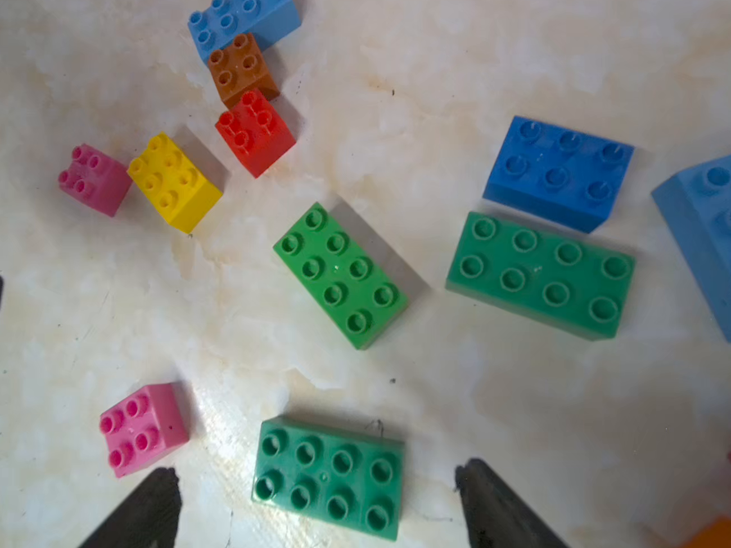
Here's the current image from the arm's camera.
If you stuck a marker halfway between the long green brick near (330, 474) and the yellow brick near (165, 175), which side of the marker would the yellow brick near (165, 175) be on, left or right?
Answer:
left
Suppose the picture is reflected across a vertical line. Would the long green brick near (330, 474) then sit to the left or right of the blue brick near (559, 170)?
Answer:
right
With 12 o'clock as straight ahead, which is closer to the direction of the yellow brick near (165, 175) for a viewer in front of the camera looking back at it: 9 o'clock or 3 o'clock?
Answer:
3 o'clock
